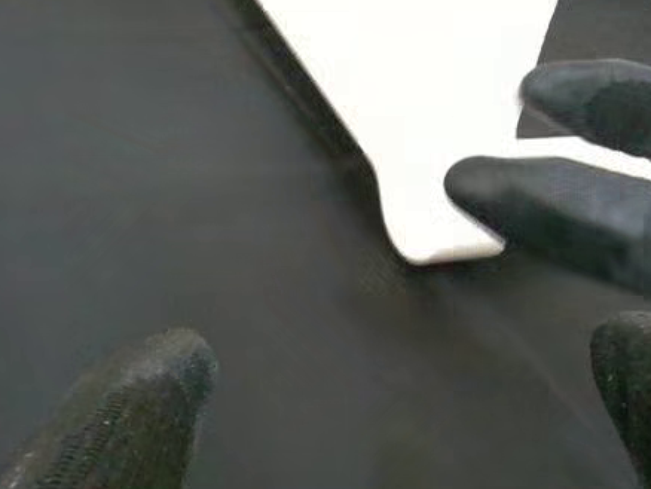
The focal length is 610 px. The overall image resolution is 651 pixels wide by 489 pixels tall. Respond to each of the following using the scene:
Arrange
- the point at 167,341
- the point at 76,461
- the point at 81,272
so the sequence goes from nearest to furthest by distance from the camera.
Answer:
the point at 76,461
the point at 167,341
the point at 81,272

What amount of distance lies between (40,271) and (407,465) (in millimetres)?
210

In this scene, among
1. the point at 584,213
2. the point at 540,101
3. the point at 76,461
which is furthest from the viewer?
the point at 540,101

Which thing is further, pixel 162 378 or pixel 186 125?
pixel 186 125

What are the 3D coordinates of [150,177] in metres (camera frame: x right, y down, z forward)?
(-0.109, -0.042, 0.389)

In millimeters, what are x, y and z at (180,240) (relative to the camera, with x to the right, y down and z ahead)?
(-81, -2, 346)

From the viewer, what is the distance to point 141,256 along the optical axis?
1.098ft

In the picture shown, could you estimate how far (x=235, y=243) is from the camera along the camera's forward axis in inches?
13.68

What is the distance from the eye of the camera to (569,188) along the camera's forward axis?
152 mm

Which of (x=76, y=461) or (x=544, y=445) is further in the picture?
(x=544, y=445)

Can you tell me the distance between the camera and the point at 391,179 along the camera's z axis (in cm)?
31.7

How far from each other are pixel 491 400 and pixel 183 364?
0.215m

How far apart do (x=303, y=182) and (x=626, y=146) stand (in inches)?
8.74

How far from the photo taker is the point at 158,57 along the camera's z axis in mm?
520

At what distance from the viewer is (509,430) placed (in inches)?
10.37

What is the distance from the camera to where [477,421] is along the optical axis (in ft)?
0.873

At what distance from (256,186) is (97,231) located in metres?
0.098

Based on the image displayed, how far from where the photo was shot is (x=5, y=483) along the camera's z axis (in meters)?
0.065

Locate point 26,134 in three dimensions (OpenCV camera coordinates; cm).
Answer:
(-20.0, -7.3, 42.1)

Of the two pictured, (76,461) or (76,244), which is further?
(76,244)

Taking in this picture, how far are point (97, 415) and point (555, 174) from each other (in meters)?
0.127

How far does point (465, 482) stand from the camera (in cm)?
24.4

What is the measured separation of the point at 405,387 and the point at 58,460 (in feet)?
0.744
